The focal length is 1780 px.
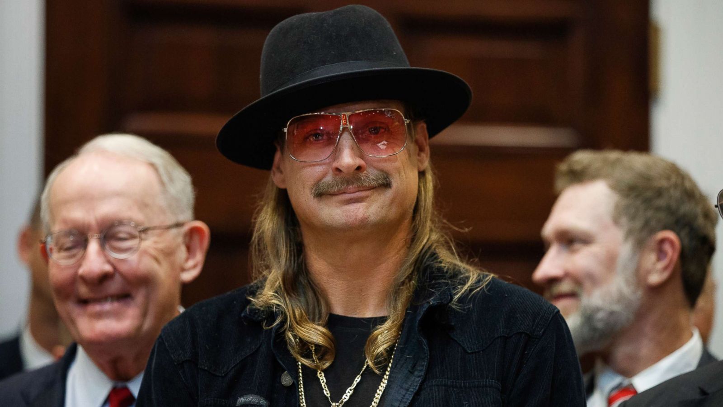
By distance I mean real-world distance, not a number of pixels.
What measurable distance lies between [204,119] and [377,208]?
2.74 metres

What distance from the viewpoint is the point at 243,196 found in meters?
6.99

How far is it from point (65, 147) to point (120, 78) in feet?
1.20

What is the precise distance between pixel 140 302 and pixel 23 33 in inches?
84.3

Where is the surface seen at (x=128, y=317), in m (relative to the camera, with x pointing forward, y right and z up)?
(5.40, -0.71, -0.35)

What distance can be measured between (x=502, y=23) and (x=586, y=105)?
48 cm

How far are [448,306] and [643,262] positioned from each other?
1.86m

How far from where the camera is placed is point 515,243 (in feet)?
23.5

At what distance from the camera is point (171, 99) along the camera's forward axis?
7.04 metres

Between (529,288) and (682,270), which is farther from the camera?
(529,288)

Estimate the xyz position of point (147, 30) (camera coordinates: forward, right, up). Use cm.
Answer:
(704, -84, 68)

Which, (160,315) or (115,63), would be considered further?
(115,63)

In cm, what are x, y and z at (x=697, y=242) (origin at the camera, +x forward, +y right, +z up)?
(620, 117, -14)

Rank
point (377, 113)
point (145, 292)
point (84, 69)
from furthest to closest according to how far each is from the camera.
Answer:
point (84, 69), point (145, 292), point (377, 113)

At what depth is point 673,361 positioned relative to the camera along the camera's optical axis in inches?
232

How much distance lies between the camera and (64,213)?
5.45 m

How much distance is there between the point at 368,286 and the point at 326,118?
0.45 meters

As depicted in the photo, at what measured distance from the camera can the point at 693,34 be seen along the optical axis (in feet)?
24.7

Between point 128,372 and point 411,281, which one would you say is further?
point 128,372

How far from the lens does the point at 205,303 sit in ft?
15.3

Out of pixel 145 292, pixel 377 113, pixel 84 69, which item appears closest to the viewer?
pixel 377 113

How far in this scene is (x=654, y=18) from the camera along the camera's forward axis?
743cm

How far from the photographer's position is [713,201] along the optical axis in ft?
22.9
